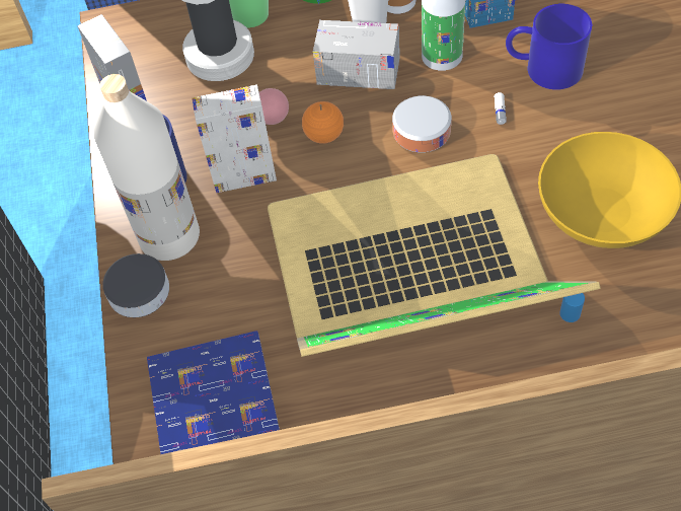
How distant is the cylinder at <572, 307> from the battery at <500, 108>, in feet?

~1.2 ft

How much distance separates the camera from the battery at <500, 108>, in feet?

~4.8 ft

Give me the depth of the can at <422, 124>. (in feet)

~4.7 ft

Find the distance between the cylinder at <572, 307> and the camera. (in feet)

~4.1 ft

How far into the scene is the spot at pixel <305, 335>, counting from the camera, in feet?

~4.2 ft

